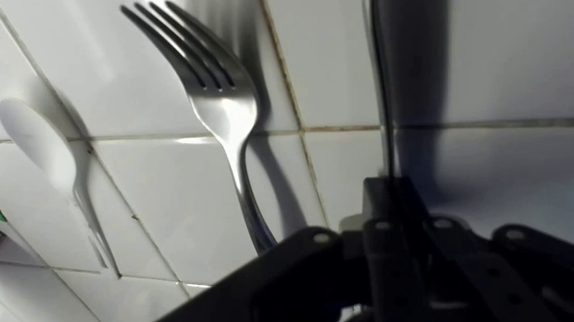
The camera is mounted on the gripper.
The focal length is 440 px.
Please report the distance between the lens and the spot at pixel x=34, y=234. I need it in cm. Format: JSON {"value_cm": 29.6}
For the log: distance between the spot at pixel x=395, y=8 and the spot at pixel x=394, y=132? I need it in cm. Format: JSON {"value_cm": 4.5}
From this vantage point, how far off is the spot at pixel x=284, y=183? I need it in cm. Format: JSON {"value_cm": 18.7}
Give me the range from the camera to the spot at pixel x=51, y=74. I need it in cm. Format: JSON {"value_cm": 19.0}
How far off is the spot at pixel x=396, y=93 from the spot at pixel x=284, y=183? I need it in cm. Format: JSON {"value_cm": 6.6}
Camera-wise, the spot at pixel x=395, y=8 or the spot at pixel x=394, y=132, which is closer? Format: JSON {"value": "spot at pixel x=395, y=8"}
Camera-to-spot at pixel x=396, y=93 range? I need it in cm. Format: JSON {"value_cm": 14.2}
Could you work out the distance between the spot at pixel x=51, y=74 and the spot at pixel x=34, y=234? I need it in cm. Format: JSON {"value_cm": 15.1}
